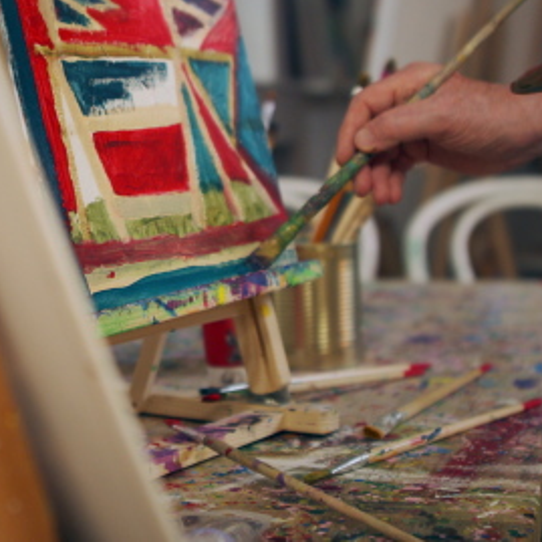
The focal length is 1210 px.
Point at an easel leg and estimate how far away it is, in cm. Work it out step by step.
Location: (262, 347)
Endpoints: (252, 299), (271, 393)
Span in the image = sqrt((271 - 252)^2 + (393 - 299)^2) = 96 px
True span: about 8.4 cm
Depth = focal length * true span / span in the image = 1210 * 8.4 / 96 = 105.9 cm
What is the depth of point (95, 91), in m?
0.99
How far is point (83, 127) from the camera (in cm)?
97.8
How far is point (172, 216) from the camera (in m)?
1.02
